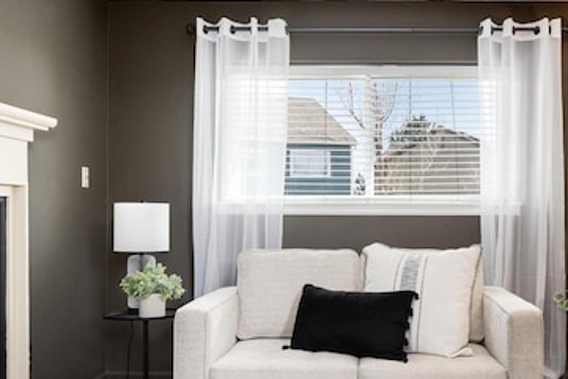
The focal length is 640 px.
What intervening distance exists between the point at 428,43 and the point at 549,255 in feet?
5.06

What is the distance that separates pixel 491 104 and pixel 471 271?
4.41ft

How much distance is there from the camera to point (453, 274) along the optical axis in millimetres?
2900

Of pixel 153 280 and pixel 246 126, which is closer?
pixel 153 280

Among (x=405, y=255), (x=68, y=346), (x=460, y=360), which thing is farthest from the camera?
(x=68, y=346)

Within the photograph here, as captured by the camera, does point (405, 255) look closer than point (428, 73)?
Yes

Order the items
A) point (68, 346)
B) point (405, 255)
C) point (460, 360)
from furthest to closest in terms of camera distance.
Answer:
point (68, 346) > point (405, 255) > point (460, 360)

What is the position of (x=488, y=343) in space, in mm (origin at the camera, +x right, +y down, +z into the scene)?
(957, 723, 2856)

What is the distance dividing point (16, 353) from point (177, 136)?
1.83 meters

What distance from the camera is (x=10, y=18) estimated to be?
321 centimetres

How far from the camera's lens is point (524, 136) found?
3.81 m

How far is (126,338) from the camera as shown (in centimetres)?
415

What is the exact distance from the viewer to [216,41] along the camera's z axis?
4039 millimetres

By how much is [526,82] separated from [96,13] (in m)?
2.68

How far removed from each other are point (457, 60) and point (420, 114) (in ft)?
1.34

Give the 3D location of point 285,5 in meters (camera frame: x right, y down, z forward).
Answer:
(0.02, -1.16, 4.14)

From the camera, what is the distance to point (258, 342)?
10.1ft

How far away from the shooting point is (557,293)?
3609 mm

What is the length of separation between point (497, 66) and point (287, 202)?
5.12 ft

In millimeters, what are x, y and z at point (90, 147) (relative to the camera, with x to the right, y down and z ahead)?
(-1146, -248, 4012)

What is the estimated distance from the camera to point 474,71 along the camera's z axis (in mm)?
4003

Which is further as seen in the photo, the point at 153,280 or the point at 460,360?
the point at 153,280

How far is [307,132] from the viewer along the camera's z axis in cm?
409
